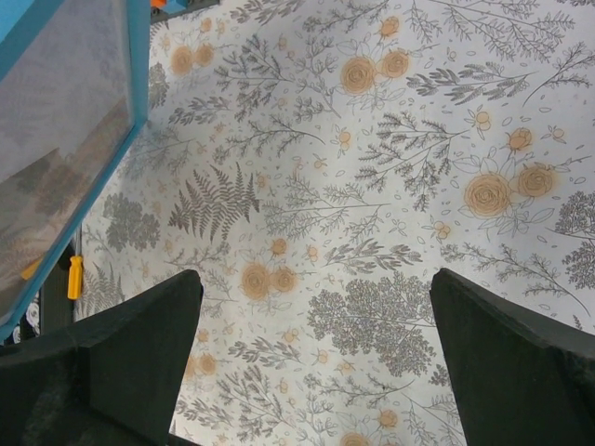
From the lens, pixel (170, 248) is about 56.7cm away.
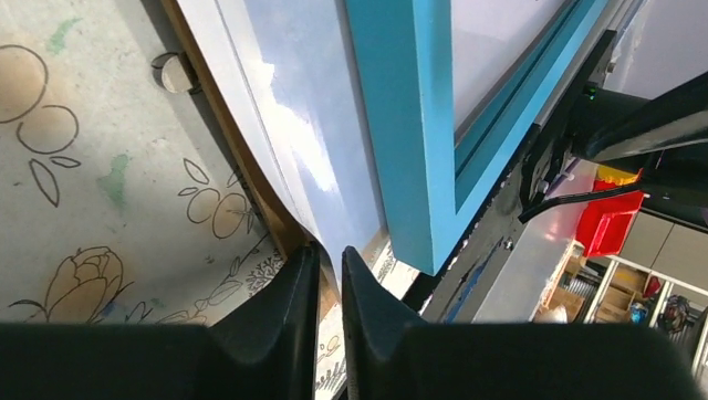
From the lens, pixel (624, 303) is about 397.2cm away.
